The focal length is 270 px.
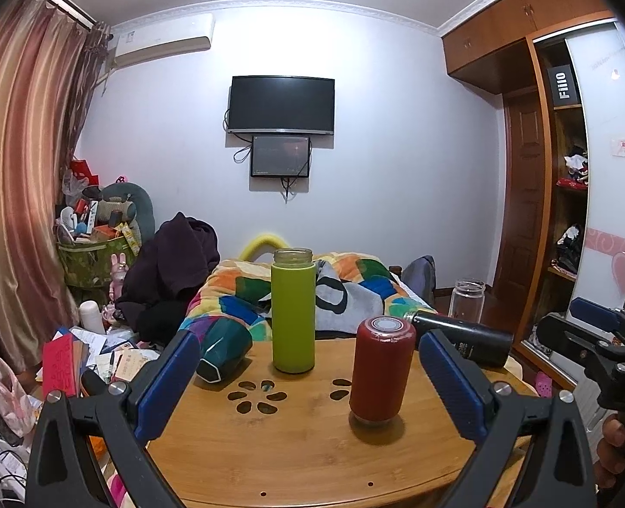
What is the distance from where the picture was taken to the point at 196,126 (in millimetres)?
1614

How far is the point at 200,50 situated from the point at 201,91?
15.32 inches

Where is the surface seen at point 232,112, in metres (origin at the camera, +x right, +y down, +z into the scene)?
(-0.552, -0.980, 1.582)

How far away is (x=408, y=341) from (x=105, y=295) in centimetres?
179.7

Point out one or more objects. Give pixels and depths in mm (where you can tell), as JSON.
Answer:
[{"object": "colourful quilt", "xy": [354, 277]}, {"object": "wardrobe", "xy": [569, 194]}, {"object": "dark teal cup", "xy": [223, 354], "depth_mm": 322}, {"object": "red cup", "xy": [382, 369], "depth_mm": 229}, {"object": "green cup", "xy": [293, 311], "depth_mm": 351}, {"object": "round wooden table", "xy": [310, 448], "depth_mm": 223}]

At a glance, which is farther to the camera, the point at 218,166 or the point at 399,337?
the point at 218,166

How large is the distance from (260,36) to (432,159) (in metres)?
1.696

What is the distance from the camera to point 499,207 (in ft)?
6.900

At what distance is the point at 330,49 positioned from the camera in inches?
62.72

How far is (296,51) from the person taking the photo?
5.146 feet

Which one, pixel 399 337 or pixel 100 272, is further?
pixel 100 272

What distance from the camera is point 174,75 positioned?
1476mm

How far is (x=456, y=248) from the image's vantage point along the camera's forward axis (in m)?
2.137

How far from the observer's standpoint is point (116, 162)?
155.3cm

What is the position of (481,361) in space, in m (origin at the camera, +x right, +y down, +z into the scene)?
(0.286, 0.181, 0.354)

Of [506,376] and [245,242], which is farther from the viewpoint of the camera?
[245,242]

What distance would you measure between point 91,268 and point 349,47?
96.41 inches

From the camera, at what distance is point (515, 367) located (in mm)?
455
